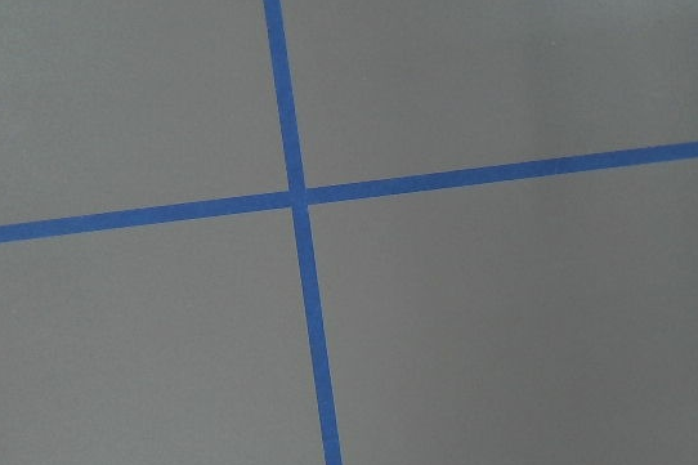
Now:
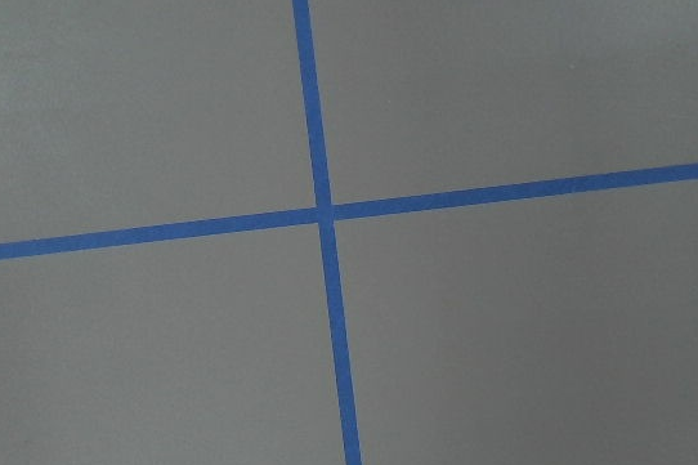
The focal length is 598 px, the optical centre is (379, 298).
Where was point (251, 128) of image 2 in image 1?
[218, 106]
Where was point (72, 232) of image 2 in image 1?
[26, 219]
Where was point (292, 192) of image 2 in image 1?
[264, 175]
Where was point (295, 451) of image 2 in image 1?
[271, 447]
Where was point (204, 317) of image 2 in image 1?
[171, 308]
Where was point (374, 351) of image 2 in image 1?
[352, 340]
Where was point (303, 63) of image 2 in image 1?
[272, 38]
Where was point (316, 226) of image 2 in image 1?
[289, 210]
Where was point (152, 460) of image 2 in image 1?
[119, 460]
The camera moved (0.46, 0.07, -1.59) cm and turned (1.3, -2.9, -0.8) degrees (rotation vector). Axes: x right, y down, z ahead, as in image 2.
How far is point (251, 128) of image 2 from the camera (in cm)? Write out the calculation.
Same point in image 1: (218, 106)
Lens distortion: small
Corrected for the turn = (218, 106) rotated by (-1.3, 2.9, 0.8) degrees = (254, 121)
Disparity in y = 121 - 128 = -7 px, too small to triangulate
Depth ~ 38.6 cm
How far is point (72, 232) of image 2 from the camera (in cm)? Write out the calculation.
Same point in image 1: (26, 219)
Lens distortion: small
Corrected for the turn = (26, 219) rotated by (-1.3, 2.9, 0.8) degrees = (68, 230)
Disparity in x = 68 - 72 = -4 px, too small to triangulate
Depth ~ 38.7 cm
